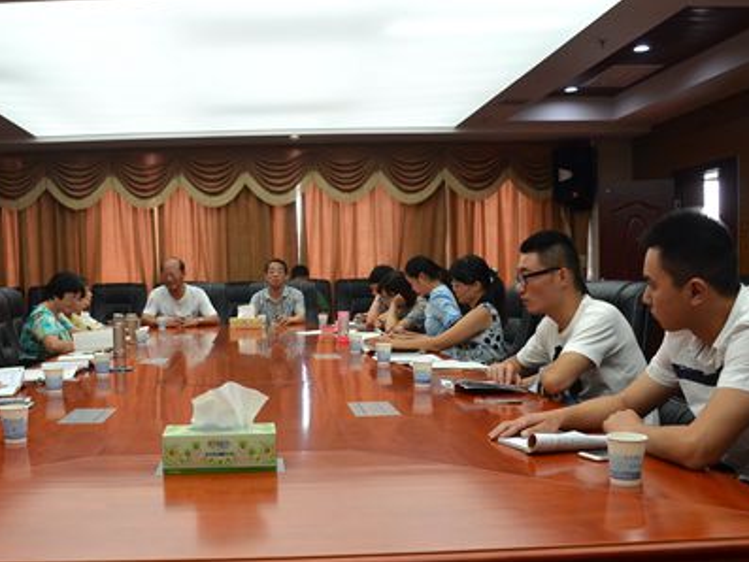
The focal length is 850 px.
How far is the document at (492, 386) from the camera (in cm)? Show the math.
Edges: (453, 388), (528, 388)
Physical size: about 24.4 cm
Size in the image = 528 - 453 = 75 px
Depth = focal length * physical size / size in the image = 850 * 24.4 / 75 = 276.5 cm
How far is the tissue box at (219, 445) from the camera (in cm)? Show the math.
Edges: (160, 449), (277, 446)
Physical size: about 23.3 cm
Size in the image = sqrt((277 - 160)^2 + (449 - 446)^2) = 117 px
Depth = focal length * physical size / size in the image = 850 * 23.3 / 117 = 169.3 cm
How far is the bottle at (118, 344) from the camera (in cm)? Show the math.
Edges: (116, 316), (120, 366)
Physical size: about 25.5 cm
Size in the image = sqrt((120 - 116)^2 + (366 - 316)^2) = 50 px
Depth = focal length * physical size / size in the image = 850 * 25.5 / 50 = 433.5 cm
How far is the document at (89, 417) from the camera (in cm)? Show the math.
Edges: (63, 416), (111, 416)
Physical size: about 13.4 cm
Size in the image = 111 - 63 = 48 px
Depth = focal length * physical size / size in the image = 850 * 13.4 / 48 = 237.3 cm
